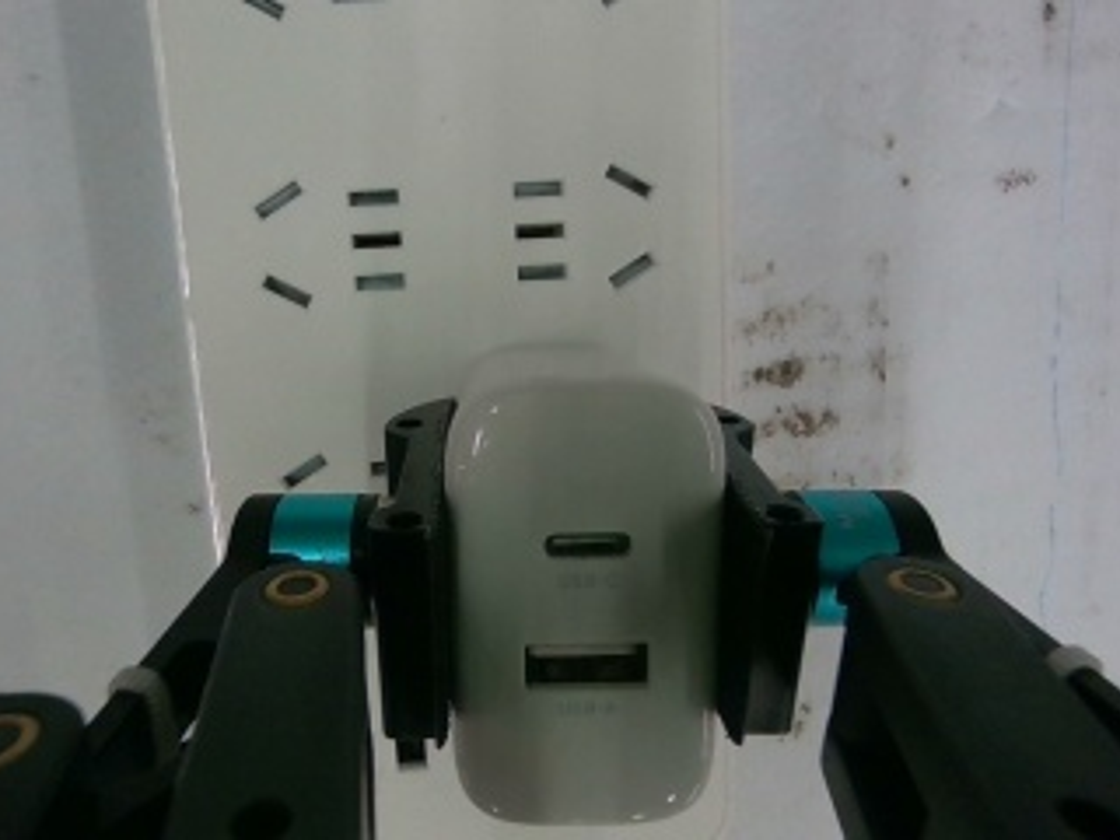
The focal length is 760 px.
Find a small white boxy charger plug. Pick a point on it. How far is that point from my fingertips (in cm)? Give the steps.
Where the fingertips would meet: pixel (542, 463), depth ≈ 11.2 cm
Small white boxy charger plug: pixel (582, 446), depth ≈ 8.1 cm
Forward = object depth - fingertip depth = 8.1 - 11.2 = -3.1 cm
Right of the fingertips ≈ 0.2 cm
Down from the fingertips ≈ -0.4 cm
Total distance = √(forward² + right² + down²) = √((-3.1)² + 0.2² + (-0.4)²) = 3.1 cm
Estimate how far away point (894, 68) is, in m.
0.15
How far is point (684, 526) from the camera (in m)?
0.08
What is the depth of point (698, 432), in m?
0.08
